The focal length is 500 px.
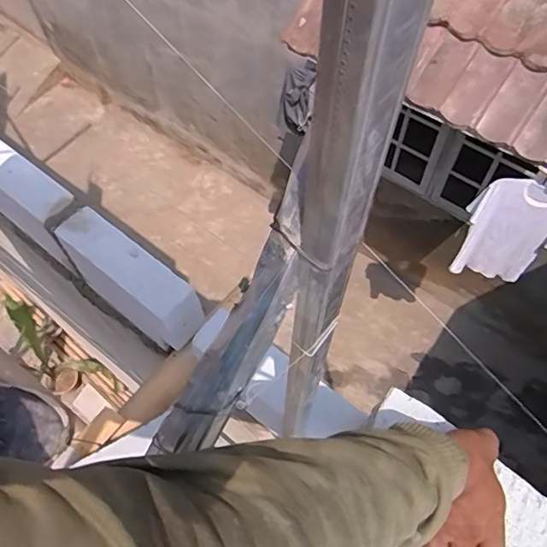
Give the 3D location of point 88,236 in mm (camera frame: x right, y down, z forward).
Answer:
(-317, -64, 858)

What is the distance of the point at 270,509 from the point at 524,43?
8.432 feet

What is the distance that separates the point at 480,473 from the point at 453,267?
2.537 meters

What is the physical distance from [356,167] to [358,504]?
0.202m

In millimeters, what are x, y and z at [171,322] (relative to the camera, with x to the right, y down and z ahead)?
(-162, 78, 793)

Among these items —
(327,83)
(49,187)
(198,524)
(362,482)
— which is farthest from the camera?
(49,187)

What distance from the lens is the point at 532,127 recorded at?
221.4 cm

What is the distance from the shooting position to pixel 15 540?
0.516ft

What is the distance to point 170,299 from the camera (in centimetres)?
80.3

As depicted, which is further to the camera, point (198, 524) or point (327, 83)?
point (198, 524)

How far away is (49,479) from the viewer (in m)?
0.182

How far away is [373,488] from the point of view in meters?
0.303

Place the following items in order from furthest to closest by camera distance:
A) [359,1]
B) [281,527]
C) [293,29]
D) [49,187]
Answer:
[293,29], [49,187], [281,527], [359,1]

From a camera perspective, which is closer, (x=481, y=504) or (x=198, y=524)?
(x=198, y=524)

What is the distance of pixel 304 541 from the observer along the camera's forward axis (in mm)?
235

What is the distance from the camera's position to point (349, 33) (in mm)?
126

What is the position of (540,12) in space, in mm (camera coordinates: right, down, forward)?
(1193, -1167, 2235)

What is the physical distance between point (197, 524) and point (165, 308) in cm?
59.7

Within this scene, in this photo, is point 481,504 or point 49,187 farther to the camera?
point 49,187

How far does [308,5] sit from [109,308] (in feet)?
7.270

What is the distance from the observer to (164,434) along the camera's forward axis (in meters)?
0.297

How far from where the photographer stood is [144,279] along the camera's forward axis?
0.812m

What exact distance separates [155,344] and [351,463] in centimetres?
71.3
